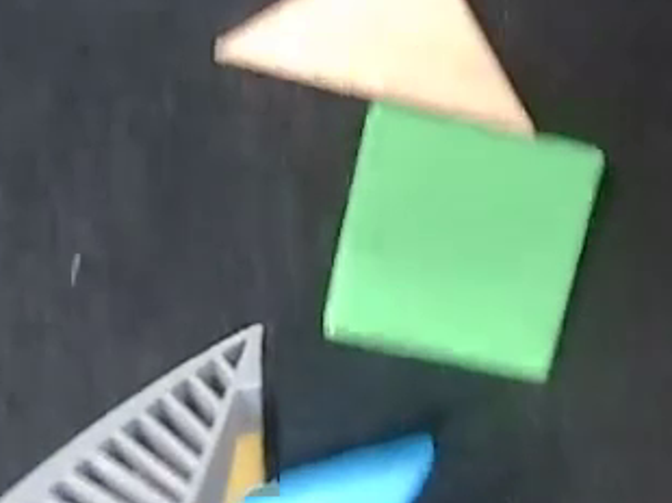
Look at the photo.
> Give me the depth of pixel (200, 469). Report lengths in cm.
10.5
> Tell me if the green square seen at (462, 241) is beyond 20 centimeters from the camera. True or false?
False
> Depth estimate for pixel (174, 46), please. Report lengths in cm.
14.4
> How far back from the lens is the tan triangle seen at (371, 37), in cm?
14.2
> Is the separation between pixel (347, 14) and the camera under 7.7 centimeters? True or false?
False
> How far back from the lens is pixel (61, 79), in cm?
14.6
